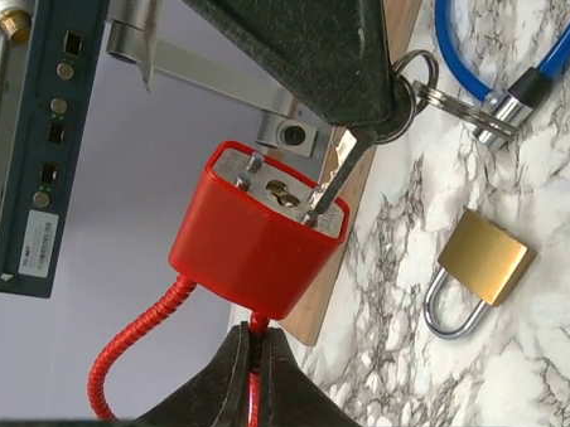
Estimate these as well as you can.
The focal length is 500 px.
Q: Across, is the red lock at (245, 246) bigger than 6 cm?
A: no
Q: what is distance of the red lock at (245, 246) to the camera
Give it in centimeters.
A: Roughly 10.7 cm.
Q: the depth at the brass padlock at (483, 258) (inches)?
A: Maybe 14.6 in.
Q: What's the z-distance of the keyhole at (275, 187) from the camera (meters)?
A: It's 0.108 m away.
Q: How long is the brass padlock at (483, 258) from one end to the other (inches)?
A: close to 3.9 in
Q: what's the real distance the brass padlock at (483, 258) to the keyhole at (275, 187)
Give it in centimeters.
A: Straight line: 30.4 cm.
